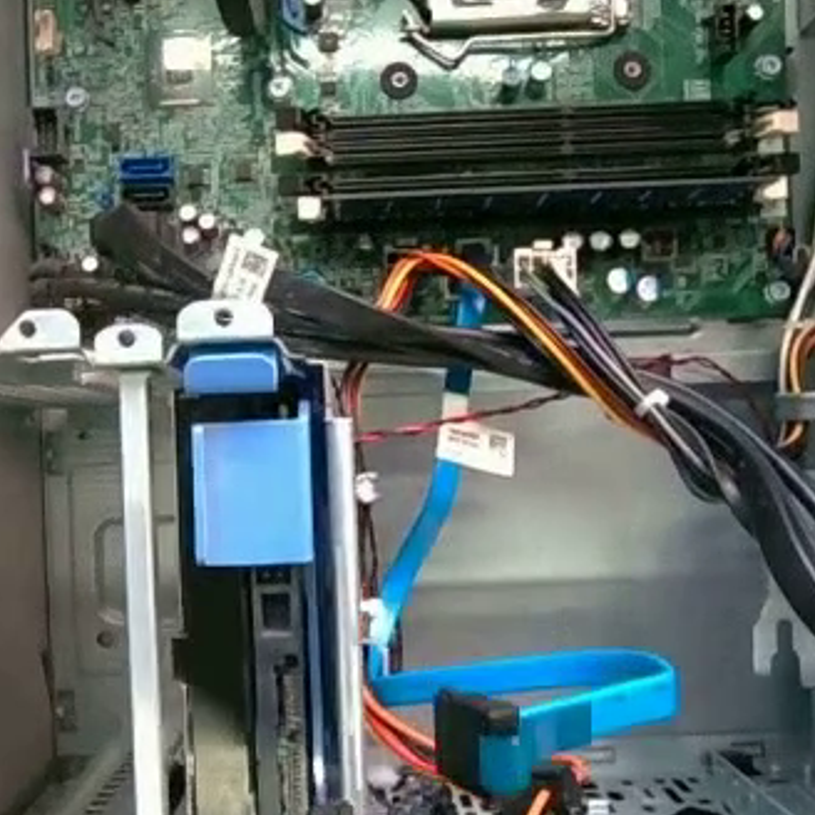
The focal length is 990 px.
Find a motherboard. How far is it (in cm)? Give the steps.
Pixel: (354, 60)
Edges: (33, 84), (788, 84)
Apparent size = 788 - 33 = 755 px
Physical size ≈ 24.3 cm
Distance from the camera = focal length * physical size / apparent size = 990 * 24.3 / 755 = 31.9 cm
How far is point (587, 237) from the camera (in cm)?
31.2
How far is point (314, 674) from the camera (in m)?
0.190
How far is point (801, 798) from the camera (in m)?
0.302
